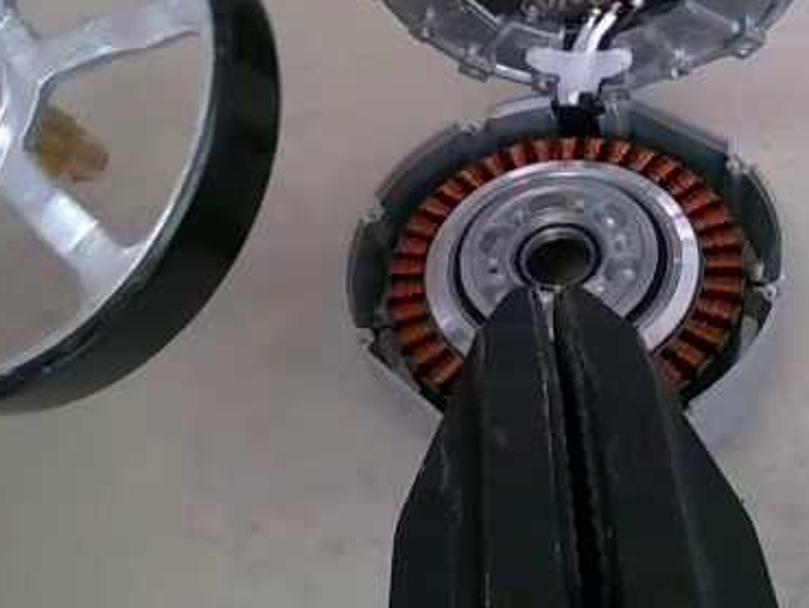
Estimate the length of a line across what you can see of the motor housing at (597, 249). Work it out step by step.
True size ≈ 8.9 cm
Opposite edges: (348, 254), (778, 247)
Size in pixels = √((778 - 348)² + (254 - 247)²) = 430 px
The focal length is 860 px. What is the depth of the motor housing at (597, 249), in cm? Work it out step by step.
Distance = focal length · true size / size in pixels = 860 · 8.9 / 430 = 17.8 cm
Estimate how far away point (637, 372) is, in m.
0.08
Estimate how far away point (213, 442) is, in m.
0.20
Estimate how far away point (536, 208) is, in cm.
19.0
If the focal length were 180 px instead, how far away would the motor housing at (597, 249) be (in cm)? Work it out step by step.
Distance = focal length · true size / size in pixels = 180 · 8.9 / 430 = 3.7 cm
